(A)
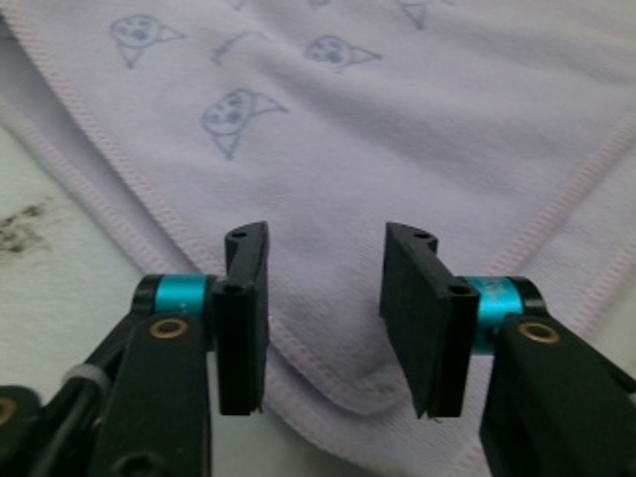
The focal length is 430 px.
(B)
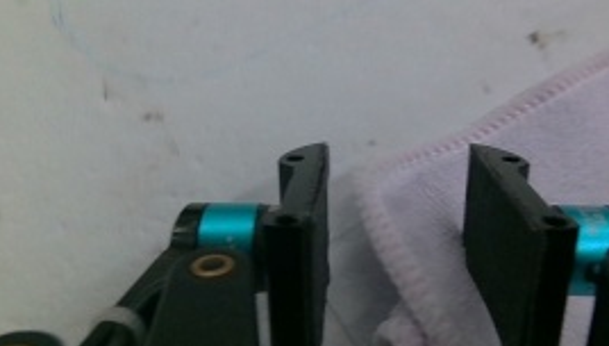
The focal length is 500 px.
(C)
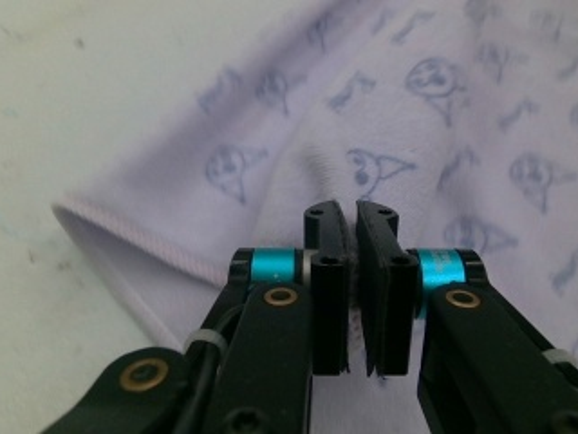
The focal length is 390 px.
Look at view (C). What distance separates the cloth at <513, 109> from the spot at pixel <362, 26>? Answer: 9.9 cm.
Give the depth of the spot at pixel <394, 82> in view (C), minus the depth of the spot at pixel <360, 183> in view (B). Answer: 7.5 cm.
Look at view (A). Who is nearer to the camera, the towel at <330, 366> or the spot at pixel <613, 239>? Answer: The towel at <330, 366>.
